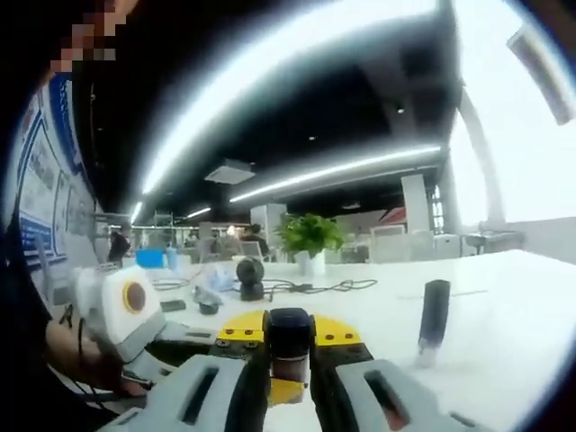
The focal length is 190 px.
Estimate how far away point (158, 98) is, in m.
1.516
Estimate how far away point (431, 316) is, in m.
0.172
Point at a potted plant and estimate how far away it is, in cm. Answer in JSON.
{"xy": [309, 234], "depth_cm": 88.6}
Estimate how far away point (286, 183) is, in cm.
438.4
